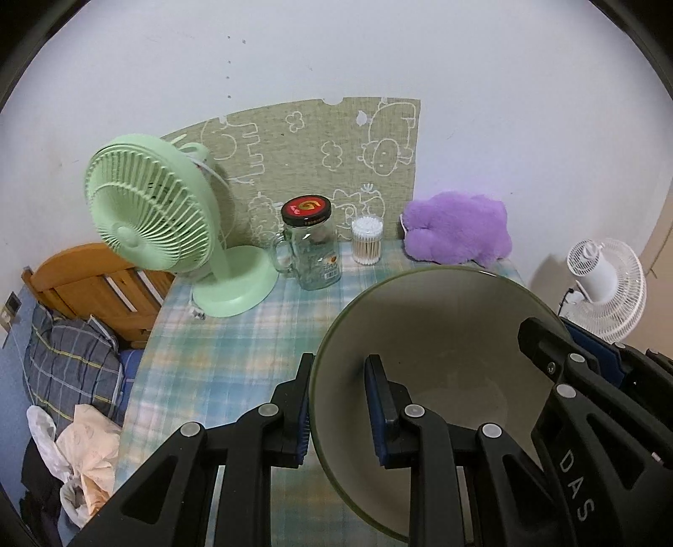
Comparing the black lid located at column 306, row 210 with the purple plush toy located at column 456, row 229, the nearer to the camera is the black lid.
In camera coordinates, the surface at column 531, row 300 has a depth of 10.4 cm.
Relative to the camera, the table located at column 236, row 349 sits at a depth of 35.6 cm.
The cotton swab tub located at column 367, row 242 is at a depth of 41.8 cm.
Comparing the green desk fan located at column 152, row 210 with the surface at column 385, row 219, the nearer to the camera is the green desk fan located at column 152, row 210.
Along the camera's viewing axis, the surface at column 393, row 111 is 32.7 cm out.
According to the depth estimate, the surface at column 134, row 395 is 29.6 cm from the camera.
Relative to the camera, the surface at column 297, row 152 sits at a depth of 38.0 cm.
